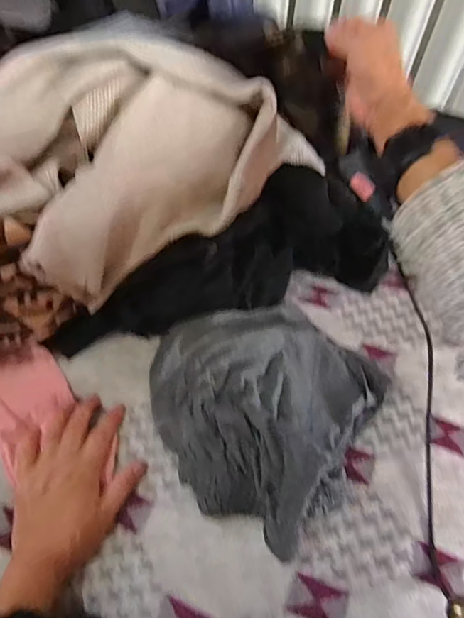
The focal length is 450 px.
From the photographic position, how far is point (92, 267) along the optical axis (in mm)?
454

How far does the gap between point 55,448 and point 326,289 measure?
1.228ft

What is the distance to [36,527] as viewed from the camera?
0.408 meters

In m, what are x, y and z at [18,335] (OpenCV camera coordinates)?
(-0.223, 0.028, 0.471)

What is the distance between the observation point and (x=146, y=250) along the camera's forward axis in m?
0.491

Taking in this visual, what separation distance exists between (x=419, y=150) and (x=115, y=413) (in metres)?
0.404

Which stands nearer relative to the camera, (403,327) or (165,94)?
(165,94)

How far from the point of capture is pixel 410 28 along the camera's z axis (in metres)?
0.781

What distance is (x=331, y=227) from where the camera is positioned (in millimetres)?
572

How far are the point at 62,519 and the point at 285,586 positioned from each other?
20.8 centimetres

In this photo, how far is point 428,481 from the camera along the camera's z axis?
0.450m

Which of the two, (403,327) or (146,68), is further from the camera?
(403,327)

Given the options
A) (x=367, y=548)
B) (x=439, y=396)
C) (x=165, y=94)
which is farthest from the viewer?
(x=439, y=396)

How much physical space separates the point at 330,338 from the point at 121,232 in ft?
0.895

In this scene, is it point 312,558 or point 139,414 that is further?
point 139,414

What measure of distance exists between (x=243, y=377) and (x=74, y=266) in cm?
21.1

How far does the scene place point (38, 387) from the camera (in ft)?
1.625

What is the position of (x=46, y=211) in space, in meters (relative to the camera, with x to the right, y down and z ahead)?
(-0.180, -0.095, 0.437)

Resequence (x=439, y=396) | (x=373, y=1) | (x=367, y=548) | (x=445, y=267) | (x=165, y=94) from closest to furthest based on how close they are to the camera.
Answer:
(x=445, y=267)
(x=367, y=548)
(x=165, y=94)
(x=439, y=396)
(x=373, y=1)

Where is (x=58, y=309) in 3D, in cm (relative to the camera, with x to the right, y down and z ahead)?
(-18.2, 0.0, 47.1)

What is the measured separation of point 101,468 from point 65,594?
109 mm

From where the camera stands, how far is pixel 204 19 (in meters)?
0.545

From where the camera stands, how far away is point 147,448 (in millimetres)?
464
